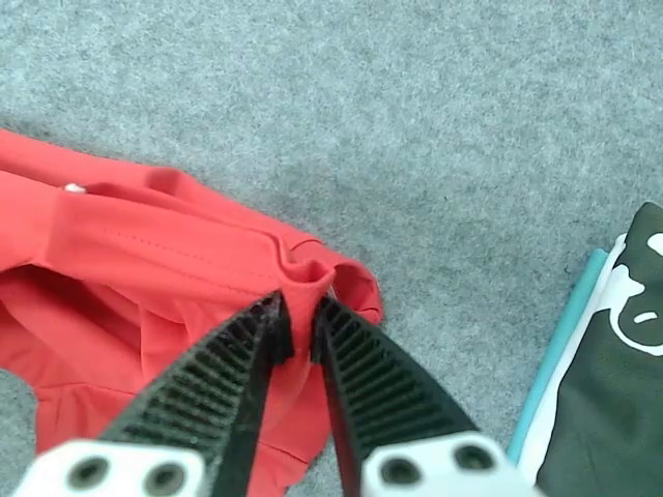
camera depth of the point at <519, 50> (cm): 23.2
sensor-to-point at <38, 281> distance (cm): 20.0
the point at <472, 275> to the point at <474, 396> dist (cm): 5.9
range to the point at <472, 275> (cm): 23.1
the point at <101, 318> depth from viewpoint (cm): 20.6
